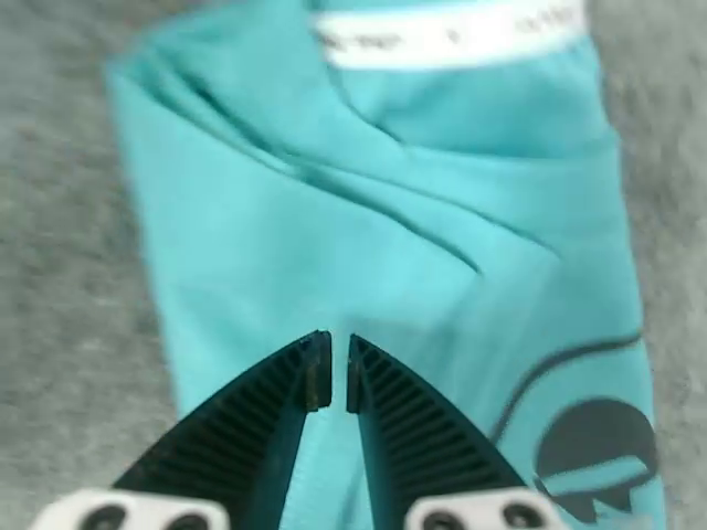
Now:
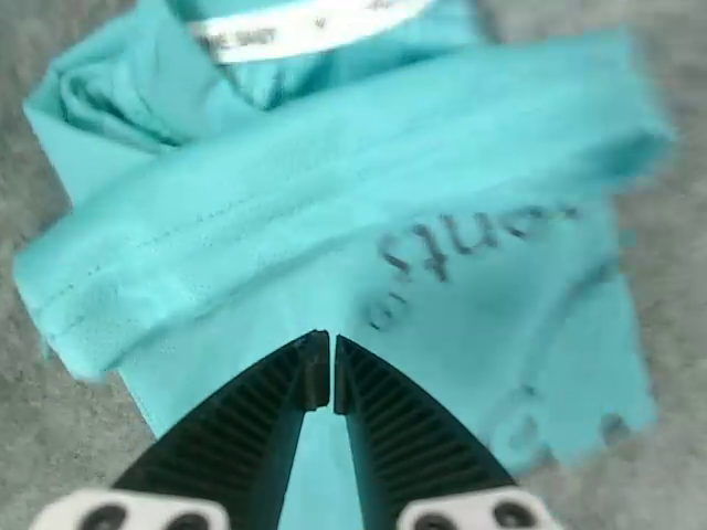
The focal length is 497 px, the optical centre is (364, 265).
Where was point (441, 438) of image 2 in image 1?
on the gripper
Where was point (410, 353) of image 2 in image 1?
hidden
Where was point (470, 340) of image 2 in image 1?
hidden
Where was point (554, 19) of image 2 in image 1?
[655, 240]
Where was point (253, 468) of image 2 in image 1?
on the gripper
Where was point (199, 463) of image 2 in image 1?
on the gripper
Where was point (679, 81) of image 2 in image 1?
out of view
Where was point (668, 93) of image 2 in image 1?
out of view
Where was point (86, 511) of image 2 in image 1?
on the gripper
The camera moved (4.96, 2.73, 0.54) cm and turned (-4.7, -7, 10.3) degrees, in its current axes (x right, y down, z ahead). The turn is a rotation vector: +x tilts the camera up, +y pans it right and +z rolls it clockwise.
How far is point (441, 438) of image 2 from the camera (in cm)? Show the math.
Match in image 1: it moves with the camera, so can't triangulate
Depth by eye ~ 9.3 cm
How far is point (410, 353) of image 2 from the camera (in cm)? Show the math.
Match in image 1: hidden, so can't triangulate
Depth by eye ~ 14.9 cm
